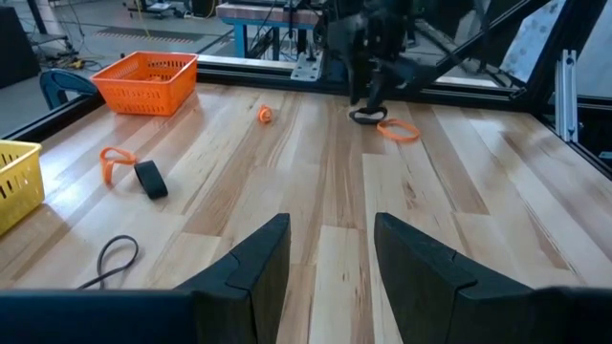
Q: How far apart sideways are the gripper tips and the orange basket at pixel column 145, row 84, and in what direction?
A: Best guess: 9.3 inches left.
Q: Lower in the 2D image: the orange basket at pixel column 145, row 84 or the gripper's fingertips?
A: In the 2D image, the gripper's fingertips appear lower than the orange basket at pixel column 145, row 84.
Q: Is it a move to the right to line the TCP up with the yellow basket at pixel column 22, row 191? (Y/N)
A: N
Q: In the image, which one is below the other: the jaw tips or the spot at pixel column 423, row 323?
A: In the image, the spot at pixel column 423, row 323 is below the jaw tips.
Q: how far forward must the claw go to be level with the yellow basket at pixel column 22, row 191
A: That'd be 6.0 inches.
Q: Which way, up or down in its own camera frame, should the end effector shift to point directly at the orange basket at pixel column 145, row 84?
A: Nudge it up.
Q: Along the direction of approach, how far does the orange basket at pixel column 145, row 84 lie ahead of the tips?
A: That'd be 13.6 inches.
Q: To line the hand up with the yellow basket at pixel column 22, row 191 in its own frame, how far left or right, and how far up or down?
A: It's 10.4 inches left and 2.0 inches down in the gripper's frame.
